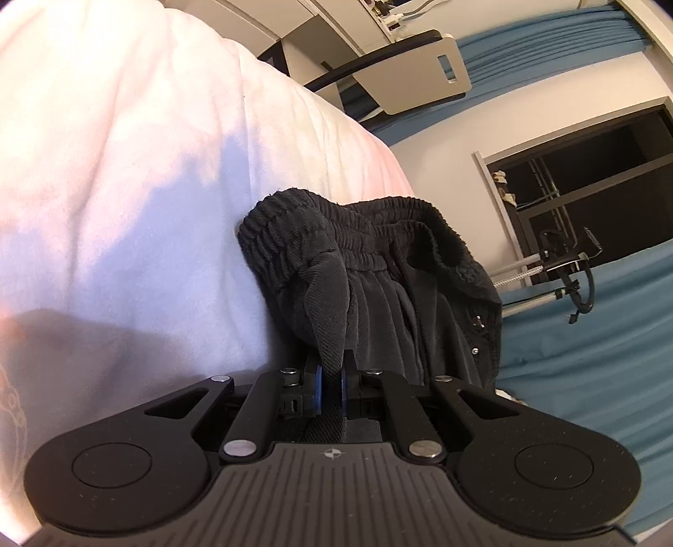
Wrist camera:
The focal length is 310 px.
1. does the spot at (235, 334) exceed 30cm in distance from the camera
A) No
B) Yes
A) No
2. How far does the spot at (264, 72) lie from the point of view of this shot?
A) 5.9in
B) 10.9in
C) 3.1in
B) 10.9in
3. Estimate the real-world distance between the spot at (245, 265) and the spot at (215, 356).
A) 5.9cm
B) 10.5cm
A) 5.9cm
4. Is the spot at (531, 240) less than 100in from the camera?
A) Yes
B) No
A) Yes
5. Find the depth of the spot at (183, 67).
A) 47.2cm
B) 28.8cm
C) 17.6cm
C) 17.6cm
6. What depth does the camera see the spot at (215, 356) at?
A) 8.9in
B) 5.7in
B) 5.7in
